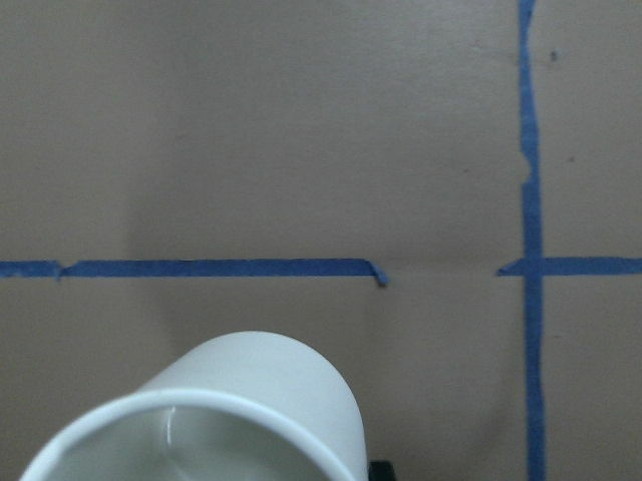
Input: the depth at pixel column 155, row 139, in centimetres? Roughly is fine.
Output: Its depth is about 26 cm.
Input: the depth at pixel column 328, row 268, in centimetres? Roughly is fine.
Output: Its depth is about 25 cm.
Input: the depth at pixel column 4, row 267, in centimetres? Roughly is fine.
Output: Its depth is about 27 cm.
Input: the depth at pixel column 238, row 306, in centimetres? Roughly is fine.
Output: Its depth is about 26 cm.
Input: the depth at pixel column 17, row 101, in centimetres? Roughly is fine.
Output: Its depth is about 27 cm.
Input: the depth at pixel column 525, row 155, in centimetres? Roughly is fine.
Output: Its depth is about 25 cm.
